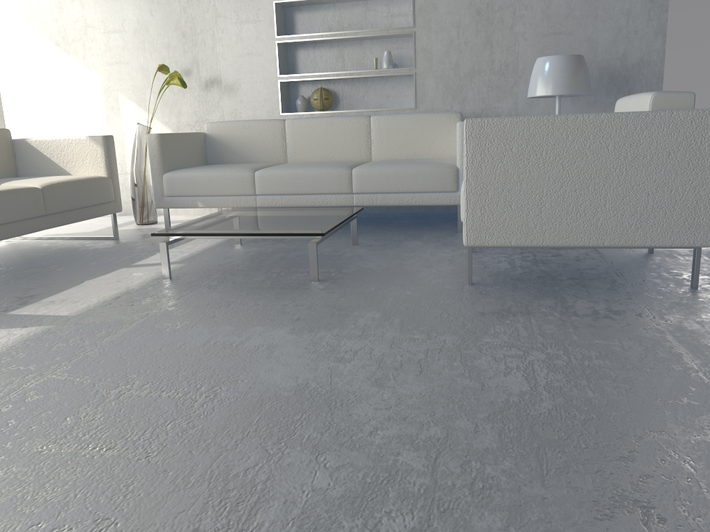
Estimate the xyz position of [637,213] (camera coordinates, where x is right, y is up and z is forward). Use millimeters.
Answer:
(924, 171, 2010)

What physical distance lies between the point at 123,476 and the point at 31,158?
3047 millimetres

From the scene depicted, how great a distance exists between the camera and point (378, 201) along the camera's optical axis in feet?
11.1

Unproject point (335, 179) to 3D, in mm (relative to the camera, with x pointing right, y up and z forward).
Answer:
(-105, 477, 3395)

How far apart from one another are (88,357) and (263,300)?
647 millimetres

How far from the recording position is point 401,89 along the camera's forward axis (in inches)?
167

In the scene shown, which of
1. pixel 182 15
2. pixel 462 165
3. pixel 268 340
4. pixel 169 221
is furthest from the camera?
pixel 182 15

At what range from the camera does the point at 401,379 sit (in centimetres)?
143

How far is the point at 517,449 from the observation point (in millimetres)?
1104

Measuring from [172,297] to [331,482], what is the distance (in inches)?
54.6

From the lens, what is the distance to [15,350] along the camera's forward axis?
5.70 ft

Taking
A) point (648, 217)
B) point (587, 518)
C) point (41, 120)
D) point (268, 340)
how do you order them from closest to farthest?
point (587, 518), point (268, 340), point (648, 217), point (41, 120)

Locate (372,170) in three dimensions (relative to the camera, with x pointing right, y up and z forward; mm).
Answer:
(96, 522, 3345)

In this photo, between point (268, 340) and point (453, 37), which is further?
point (453, 37)

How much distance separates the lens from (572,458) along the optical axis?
3.51ft

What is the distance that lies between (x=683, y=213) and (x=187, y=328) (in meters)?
1.61

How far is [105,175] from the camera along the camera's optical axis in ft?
11.4

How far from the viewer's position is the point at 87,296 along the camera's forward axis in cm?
229

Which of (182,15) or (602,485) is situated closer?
(602,485)

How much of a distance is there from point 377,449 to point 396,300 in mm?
986

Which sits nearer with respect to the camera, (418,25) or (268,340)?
(268,340)

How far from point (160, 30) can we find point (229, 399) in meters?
3.67

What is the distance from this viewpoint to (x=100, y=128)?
14.9ft
